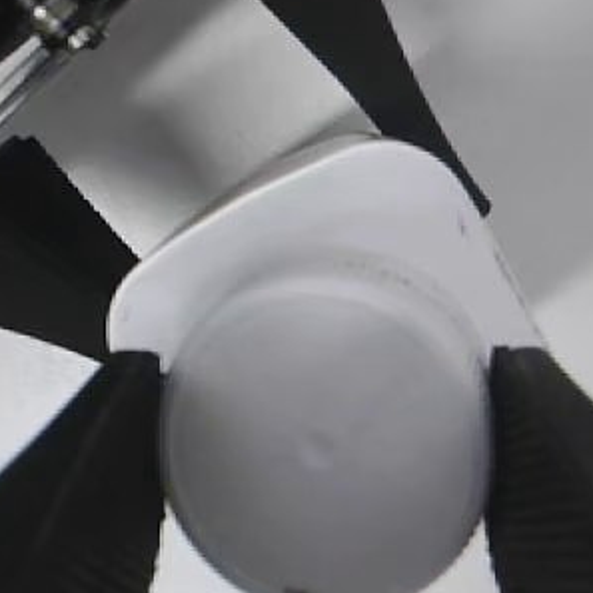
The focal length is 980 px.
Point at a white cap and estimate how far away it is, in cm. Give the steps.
Pixel: (324, 446)
Opposite edges: (164, 451), (489, 423)
Size in the image = √((489 - 164)² + (451 - 423)²) = 326 px
Physical size ≈ 3.6 cm
Depth = focal length · physical size / size in the image = 980 · 3.6 / 326 = 10.8 cm
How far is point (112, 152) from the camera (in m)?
0.241
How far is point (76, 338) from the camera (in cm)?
17.1
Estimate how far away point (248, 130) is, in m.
0.239
